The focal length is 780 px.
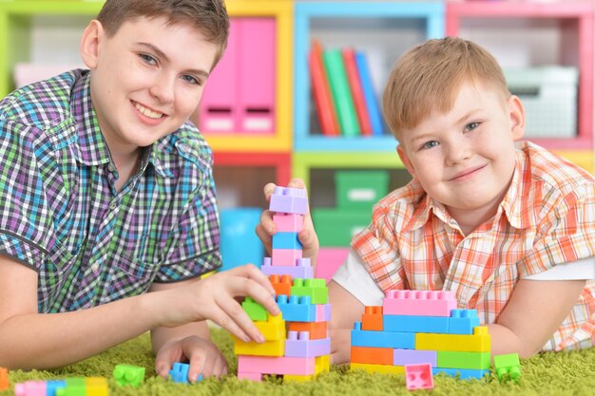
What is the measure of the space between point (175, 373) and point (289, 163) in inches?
61.7

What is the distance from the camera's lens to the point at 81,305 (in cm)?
130

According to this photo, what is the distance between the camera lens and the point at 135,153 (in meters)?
1.31

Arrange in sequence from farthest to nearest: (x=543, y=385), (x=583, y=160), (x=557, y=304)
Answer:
(x=583, y=160)
(x=557, y=304)
(x=543, y=385)

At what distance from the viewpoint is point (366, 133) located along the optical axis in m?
2.52

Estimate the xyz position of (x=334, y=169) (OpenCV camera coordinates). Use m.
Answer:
(0.13, -0.10, 2.78)

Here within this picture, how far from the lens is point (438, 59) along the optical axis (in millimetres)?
1288

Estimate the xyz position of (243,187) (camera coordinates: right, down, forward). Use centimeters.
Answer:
(-20, -4, 285)

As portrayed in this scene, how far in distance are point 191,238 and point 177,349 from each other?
1.03ft

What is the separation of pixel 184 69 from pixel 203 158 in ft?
0.73

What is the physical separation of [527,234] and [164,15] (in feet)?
2.14

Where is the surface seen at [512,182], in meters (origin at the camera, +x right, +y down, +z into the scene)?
(0.35, -0.02, 1.28)

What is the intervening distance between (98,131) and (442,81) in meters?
0.55

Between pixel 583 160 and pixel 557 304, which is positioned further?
pixel 583 160

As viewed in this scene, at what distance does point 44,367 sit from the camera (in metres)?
1.05

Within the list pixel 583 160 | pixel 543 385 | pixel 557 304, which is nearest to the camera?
pixel 543 385

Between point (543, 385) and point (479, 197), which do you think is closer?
point (543, 385)

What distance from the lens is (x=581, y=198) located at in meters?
1.23

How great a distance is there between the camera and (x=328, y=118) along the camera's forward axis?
2.52 m

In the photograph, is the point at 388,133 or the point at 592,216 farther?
the point at 388,133

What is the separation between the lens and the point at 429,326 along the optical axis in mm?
984

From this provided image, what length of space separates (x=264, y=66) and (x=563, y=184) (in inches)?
56.0

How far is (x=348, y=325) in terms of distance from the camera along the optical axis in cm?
136
